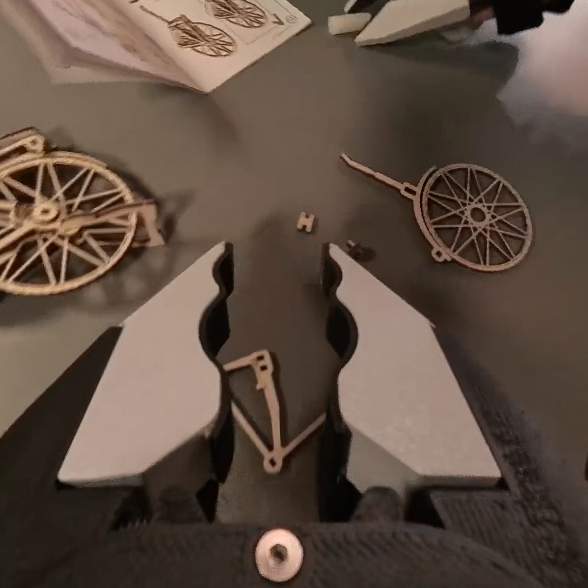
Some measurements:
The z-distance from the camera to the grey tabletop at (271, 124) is 212 mm.
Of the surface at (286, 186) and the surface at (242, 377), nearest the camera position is the surface at (242, 377).
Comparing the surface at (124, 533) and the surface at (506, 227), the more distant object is the surface at (506, 227).
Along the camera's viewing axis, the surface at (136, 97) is 200 mm out.
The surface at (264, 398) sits 169 mm from the camera.
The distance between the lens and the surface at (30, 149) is 165 mm.
